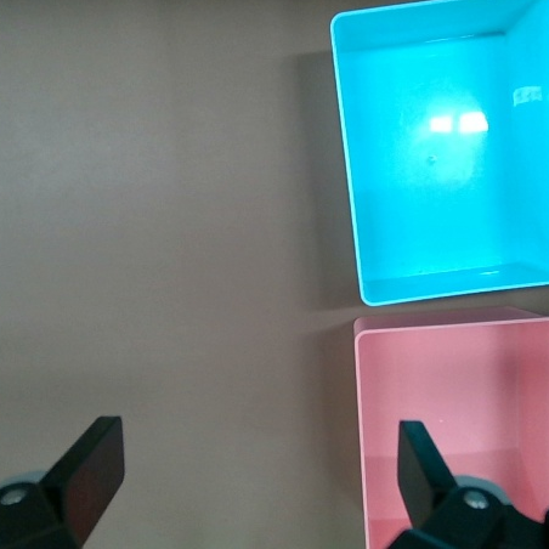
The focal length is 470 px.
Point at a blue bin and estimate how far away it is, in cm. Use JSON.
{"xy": [451, 84], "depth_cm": 60.1}
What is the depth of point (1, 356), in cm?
65.0
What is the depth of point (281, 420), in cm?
65.4
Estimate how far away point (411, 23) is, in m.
0.535
